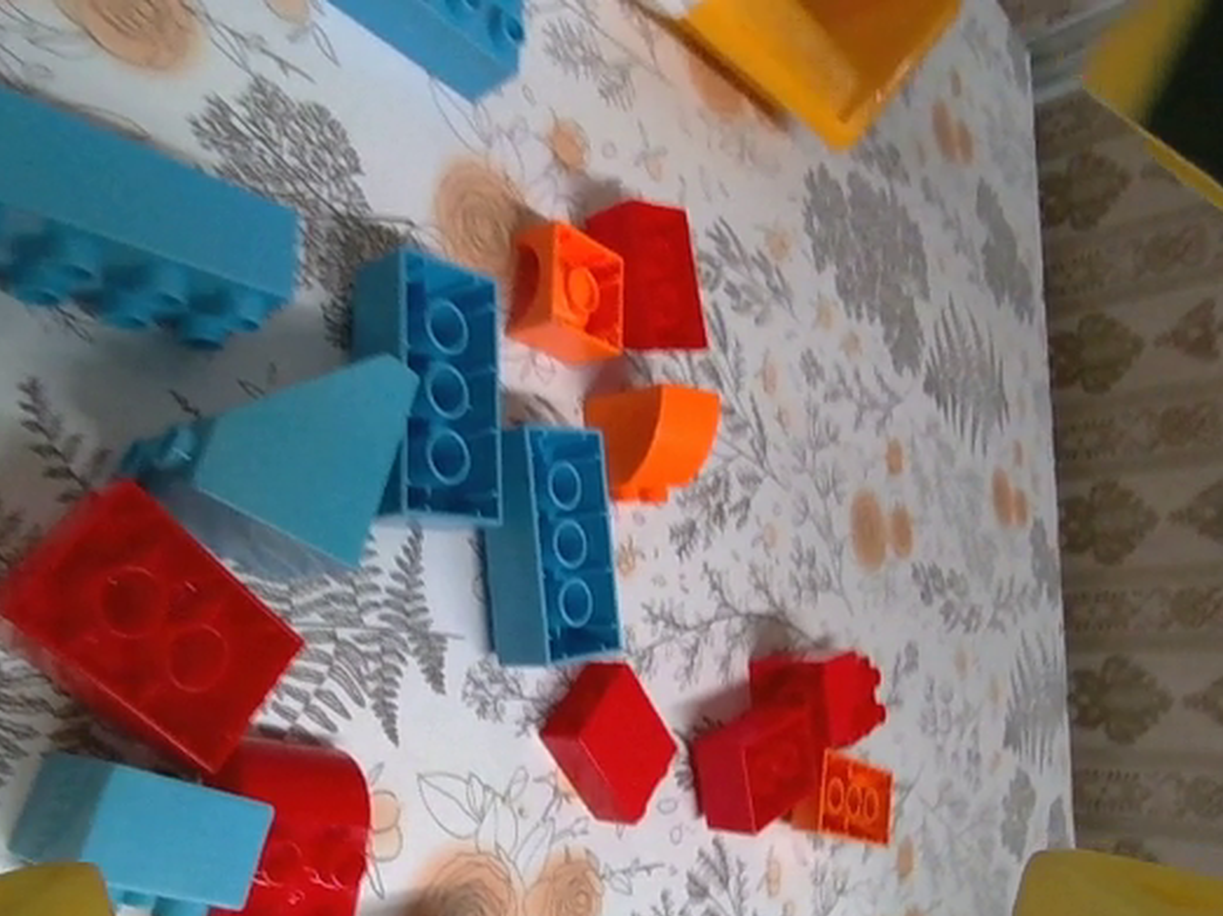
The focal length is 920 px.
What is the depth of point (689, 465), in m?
0.292
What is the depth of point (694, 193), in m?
0.352
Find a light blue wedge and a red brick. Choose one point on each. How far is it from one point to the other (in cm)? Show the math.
Light blue wedge: at (296, 458), depth ~ 17.8 cm
Red brick: at (139, 621), depth ~ 16.3 cm
Offset across the image ~ 4.0 cm
Depth offset = 17.8 - 16.3 = 1.5 cm
Distance = sqrt(offset across the image**2 + depth offset**2) = sqrt(4.0**2 + 1.5**2) = 4.3 cm
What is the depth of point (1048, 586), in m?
0.666
